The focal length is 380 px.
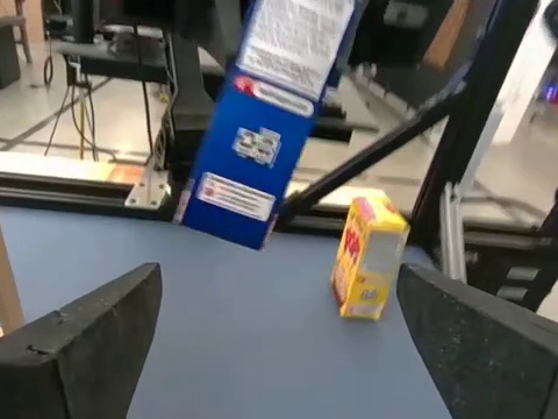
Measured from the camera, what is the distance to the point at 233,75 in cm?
16.5

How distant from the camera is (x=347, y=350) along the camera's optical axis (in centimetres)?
39.4

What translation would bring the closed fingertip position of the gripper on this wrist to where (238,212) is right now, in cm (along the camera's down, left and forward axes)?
(-1.9, 2.0, 6.8)

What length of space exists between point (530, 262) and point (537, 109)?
532.1 centimetres

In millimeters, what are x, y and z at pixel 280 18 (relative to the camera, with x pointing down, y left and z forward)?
(-80, 0, 158)

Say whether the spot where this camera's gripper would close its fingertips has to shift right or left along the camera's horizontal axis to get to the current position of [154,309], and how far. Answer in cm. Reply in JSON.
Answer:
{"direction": "left", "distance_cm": 3.4}

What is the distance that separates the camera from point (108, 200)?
21.12 inches

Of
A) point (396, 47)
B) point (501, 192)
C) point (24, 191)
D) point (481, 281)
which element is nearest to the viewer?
point (396, 47)

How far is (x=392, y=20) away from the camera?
22.0 centimetres

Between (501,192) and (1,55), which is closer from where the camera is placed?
(501,192)

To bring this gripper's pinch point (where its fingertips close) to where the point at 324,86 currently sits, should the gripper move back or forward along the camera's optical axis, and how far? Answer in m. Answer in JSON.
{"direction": "forward", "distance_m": 0.050}

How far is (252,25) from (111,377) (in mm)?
145

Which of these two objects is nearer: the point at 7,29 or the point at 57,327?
the point at 57,327

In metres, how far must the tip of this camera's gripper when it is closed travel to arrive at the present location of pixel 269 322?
0.316

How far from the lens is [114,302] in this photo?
0.076m

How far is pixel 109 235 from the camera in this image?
0.492 m

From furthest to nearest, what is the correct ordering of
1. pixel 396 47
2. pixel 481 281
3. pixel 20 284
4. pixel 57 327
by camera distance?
pixel 481 281, pixel 20 284, pixel 396 47, pixel 57 327

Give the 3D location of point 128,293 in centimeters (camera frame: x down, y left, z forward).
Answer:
(1.9, 3.3, 8.1)

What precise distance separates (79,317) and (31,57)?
205.80 inches

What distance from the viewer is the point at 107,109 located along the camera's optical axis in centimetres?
305.3

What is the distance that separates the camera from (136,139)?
2.624 metres

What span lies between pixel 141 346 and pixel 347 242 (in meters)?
0.373

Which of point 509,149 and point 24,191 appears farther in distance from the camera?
point 509,149

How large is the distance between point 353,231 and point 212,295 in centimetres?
17.7

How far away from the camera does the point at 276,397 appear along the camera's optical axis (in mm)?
334

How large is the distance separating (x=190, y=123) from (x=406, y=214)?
1.212 ft

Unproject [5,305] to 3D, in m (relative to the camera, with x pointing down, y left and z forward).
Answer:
(0.080, 0.227, 0.291)
